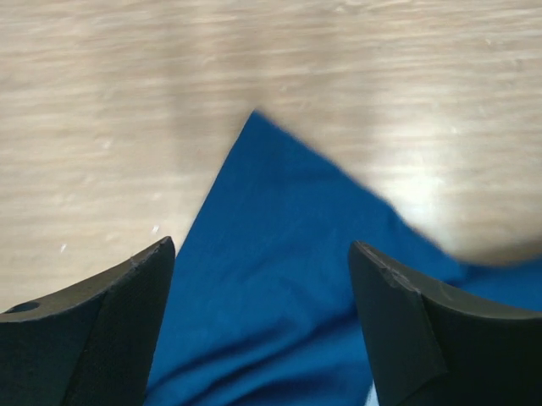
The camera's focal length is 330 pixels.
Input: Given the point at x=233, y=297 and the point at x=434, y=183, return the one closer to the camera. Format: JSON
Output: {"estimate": "point at x=434, y=183"}
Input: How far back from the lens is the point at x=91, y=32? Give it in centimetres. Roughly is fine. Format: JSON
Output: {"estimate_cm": 22}
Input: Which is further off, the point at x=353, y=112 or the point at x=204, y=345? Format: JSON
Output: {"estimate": "point at x=204, y=345"}
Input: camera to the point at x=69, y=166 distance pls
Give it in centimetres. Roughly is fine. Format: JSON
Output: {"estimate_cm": 25}
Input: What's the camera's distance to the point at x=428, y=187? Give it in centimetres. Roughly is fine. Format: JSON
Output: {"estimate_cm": 23}
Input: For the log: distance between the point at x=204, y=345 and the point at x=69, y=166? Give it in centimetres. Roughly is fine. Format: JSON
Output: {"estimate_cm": 18}
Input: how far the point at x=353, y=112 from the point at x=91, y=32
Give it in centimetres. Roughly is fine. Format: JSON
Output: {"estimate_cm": 18}
